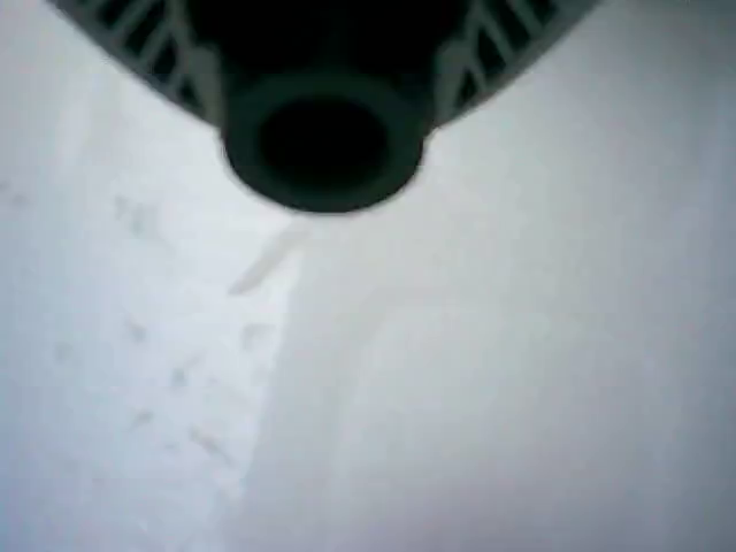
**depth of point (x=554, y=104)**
Roughly 20.5 cm from the viewpoint.

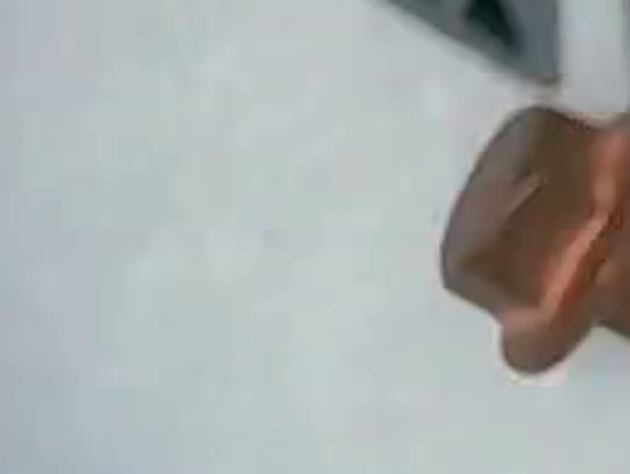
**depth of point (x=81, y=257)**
Roughly 18.3 cm from the viewpoint.

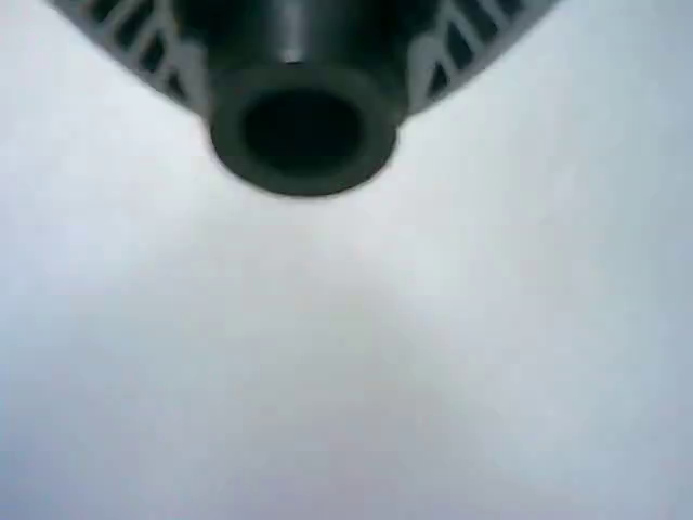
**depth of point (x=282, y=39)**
Roughly 9.0 cm from the viewpoint.

